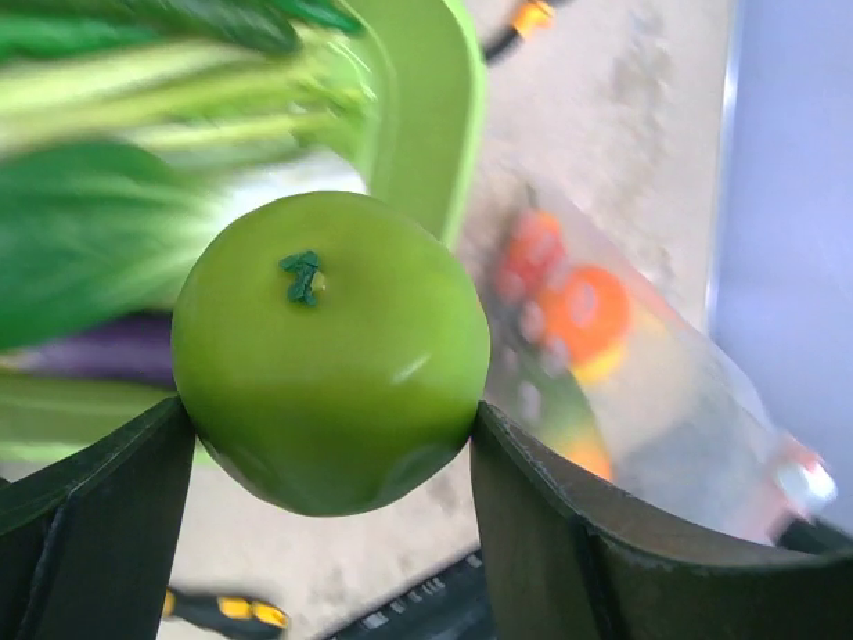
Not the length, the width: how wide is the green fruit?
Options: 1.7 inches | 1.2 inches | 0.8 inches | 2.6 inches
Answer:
2.6 inches
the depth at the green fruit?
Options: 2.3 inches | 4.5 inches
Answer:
4.5 inches
